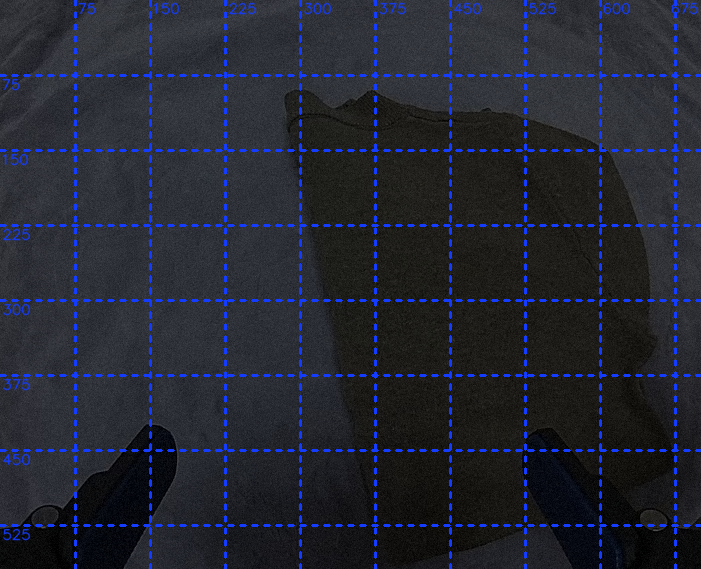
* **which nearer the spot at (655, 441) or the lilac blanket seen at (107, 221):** the spot at (655, 441)
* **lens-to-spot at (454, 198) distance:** 26 cm
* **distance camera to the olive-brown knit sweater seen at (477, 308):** 24 cm
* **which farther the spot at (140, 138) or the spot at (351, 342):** the spot at (140, 138)
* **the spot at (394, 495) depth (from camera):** 21 cm
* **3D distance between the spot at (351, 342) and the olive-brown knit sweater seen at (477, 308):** 8 cm
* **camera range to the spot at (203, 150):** 28 cm
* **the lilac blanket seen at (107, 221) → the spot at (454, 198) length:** 25 cm
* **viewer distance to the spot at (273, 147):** 29 cm
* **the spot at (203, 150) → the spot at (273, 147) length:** 5 cm
